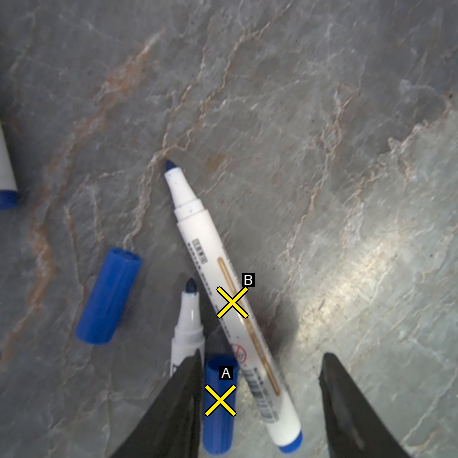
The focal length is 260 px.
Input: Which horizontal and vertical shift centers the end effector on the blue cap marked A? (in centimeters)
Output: Just 1.3 cm left and 1.9 cm down.
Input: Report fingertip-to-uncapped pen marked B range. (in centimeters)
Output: About 2.6 cm.
